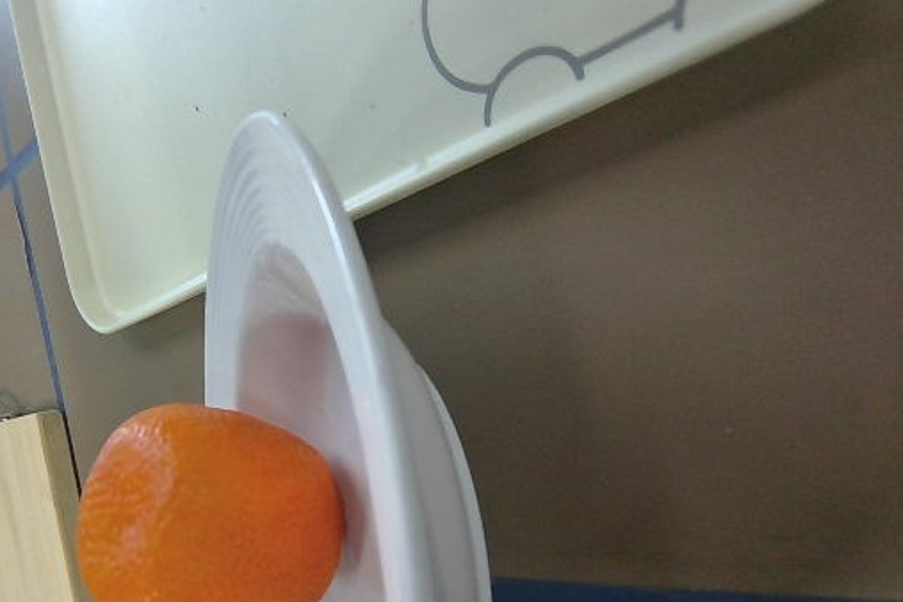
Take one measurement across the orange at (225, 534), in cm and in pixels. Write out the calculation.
Real size: about 6.5 cm
Edges: (81, 509), (339, 554)
Apparent size = sqrt((339 - 81)^2 + (554 - 509)^2) = 262 px
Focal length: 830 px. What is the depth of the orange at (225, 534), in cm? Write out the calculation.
Distance = focal length * real size / apparent size = 830 * 6.5 / 262 = 20.6 cm
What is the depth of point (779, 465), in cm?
18.2
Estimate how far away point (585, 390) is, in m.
0.216
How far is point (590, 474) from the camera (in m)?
0.218
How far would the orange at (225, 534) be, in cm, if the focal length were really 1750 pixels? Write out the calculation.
Distance = focal length * real size / apparent size = 1750 * 6.5 / 262 = 43.4 cm
